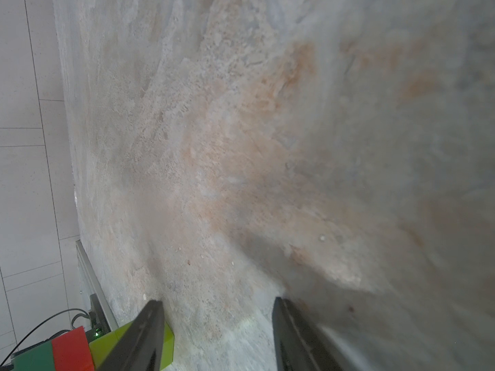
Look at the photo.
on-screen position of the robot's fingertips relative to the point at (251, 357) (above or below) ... above
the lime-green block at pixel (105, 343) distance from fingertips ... 0.15 m
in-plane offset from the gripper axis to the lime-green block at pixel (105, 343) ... 0.09 m left, 0.11 m down
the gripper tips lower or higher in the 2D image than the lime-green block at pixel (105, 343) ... higher
